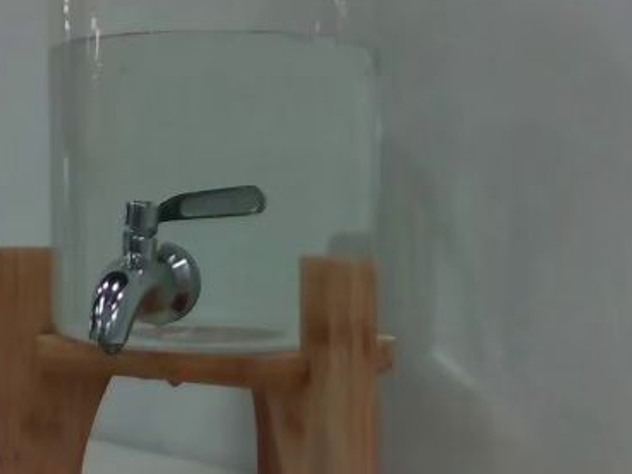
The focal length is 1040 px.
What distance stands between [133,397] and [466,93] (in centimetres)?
31.7

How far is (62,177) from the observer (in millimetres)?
445

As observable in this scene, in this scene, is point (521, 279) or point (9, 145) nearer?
point (521, 279)

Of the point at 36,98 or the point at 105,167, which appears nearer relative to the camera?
the point at 105,167

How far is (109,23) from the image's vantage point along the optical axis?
1.380ft

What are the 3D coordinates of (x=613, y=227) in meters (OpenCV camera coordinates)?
(0.142, -0.004, 0.513)

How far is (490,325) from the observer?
550 millimetres

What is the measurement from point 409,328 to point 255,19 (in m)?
0.223

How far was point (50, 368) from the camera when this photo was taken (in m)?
0.446

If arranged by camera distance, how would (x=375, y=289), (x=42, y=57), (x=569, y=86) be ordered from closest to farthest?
(x=375, y=289), (x=569, y=86), (x=42, y=57)

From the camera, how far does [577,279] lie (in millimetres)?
523

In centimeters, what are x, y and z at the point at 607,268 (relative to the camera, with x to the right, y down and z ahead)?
(13.9, 1.6, 51.5)

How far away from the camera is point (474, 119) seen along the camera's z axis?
0.549 meters

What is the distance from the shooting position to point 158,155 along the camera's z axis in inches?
16.30

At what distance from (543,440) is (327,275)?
192 mm

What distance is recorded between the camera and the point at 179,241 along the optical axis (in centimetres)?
41.2

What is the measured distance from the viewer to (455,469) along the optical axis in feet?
1.849

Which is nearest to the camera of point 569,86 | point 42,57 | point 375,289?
point 375,289

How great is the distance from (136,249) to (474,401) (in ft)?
0.789

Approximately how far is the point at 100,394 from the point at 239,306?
10.2 cm

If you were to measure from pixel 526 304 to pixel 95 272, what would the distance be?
22.8 cm

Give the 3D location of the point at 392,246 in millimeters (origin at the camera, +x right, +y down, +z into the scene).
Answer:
(42, 5, 580)
